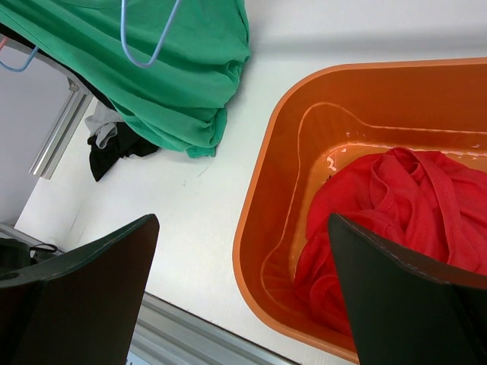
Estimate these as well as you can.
closer object to fingertips the orange basket at x=348, y=112 vs the red cloth at x=420, y=199:
the red cloth
